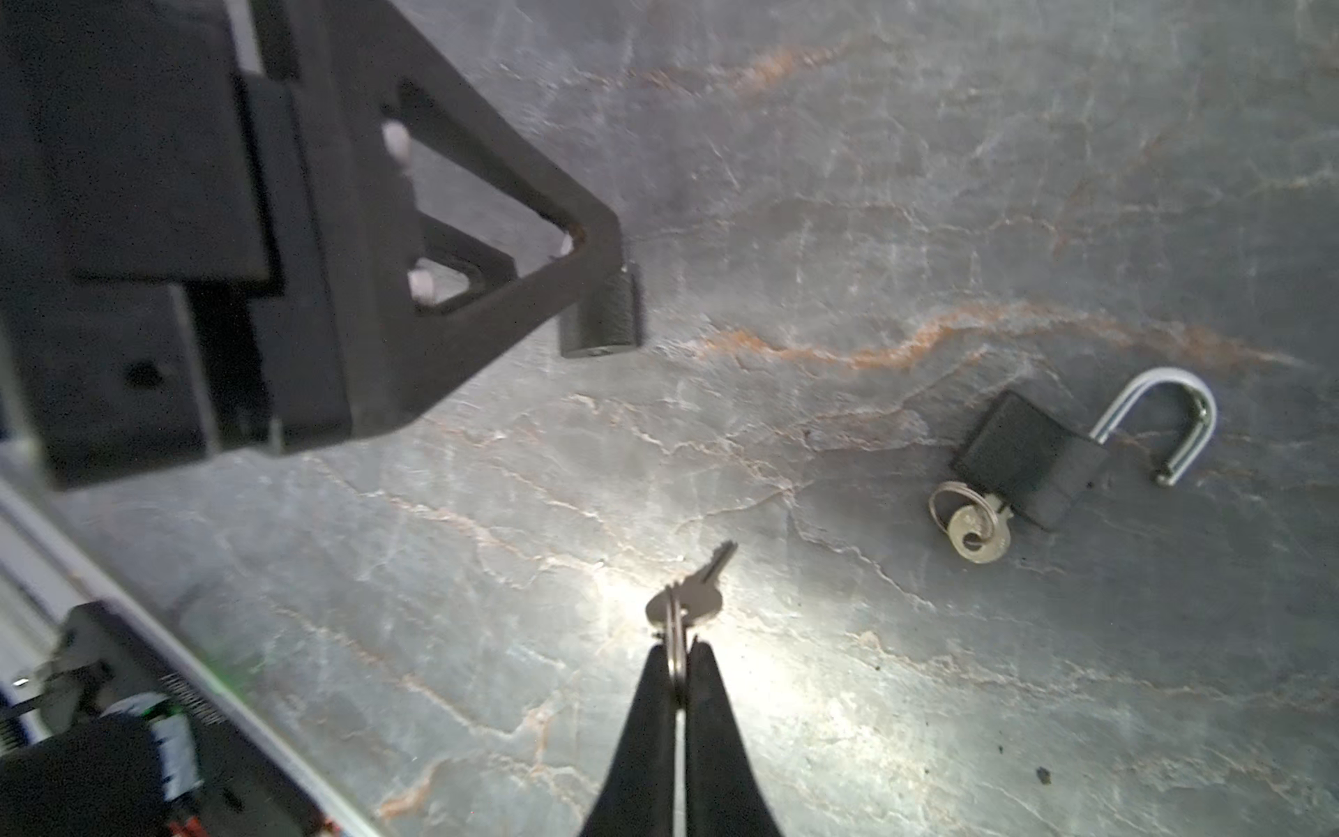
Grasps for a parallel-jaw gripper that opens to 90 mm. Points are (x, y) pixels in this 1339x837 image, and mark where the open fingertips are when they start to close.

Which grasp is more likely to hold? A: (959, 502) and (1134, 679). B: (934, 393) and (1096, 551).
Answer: B

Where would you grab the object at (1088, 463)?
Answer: [[974, 363], [1112, 518]]

